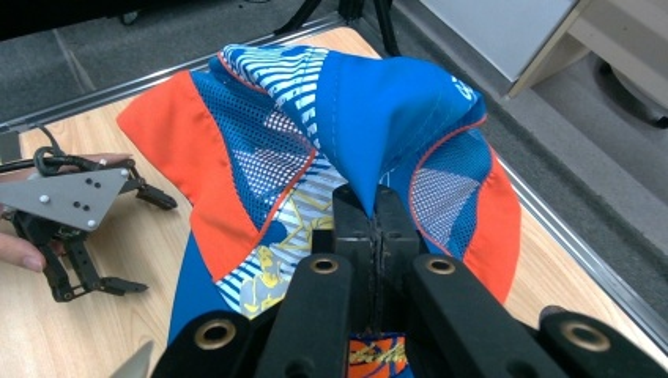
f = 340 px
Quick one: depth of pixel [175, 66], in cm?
134.1 cm.

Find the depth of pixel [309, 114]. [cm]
10.1 cm.

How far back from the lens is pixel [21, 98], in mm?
1197 mm.

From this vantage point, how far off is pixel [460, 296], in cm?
6.2 cm.

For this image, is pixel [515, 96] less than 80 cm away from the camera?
No.

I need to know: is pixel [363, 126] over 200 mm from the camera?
No.

